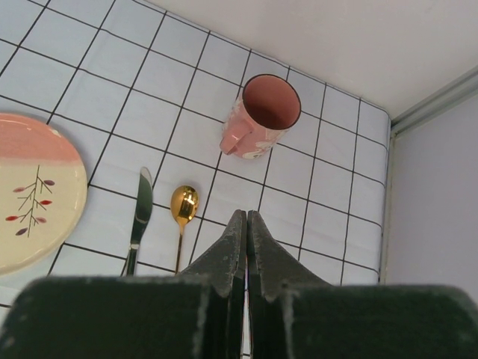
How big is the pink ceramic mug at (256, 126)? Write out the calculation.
True span ≈ 13.3 cm
Opposite edges: (239, 157), (284, 80)
Span in the image = sqrt((284 - 239)^2 + (157 - 80)^2) = 89 px
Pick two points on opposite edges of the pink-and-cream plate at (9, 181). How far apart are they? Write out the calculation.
True span ≈ 20.4 cm
Opposite edges: (8, 114), (8, 272)
Span in the image = 272 - 114 = 158 px
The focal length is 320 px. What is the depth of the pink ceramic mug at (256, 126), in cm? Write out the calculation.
Distance = focal length * true span / span in the image = 320 * 13.3 / 89 = 47.8 cm
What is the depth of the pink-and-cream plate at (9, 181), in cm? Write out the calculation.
Distance = focal length * true span / span in the image = 320 * 20.4 / 158 = 41.3 cm
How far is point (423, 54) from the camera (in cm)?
54.2
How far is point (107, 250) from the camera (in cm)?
42.2
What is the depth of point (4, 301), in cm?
37.0
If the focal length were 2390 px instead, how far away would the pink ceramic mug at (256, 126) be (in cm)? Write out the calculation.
Distance = focal length * true span / span in the image = 2390 * 13.3 / 89 = 357.2 cm
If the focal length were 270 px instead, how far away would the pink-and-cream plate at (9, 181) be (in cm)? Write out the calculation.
Distance = focal length * true span / span in the image = 270 * 20.4 / 158 = 34.9 cm
